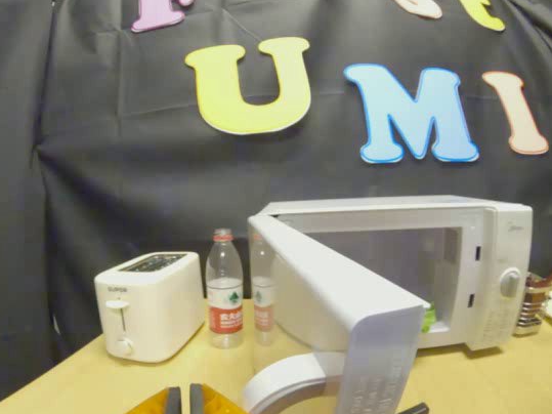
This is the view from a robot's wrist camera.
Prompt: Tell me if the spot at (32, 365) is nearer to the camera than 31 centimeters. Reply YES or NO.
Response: NO.

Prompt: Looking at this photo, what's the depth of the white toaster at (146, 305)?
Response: 47.3 centimeters.

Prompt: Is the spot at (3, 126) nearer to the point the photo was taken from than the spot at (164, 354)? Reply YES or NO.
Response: NO.

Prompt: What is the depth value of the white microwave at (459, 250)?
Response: 45.8 centimeters.

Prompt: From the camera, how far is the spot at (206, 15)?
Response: 89.5 centimeters.

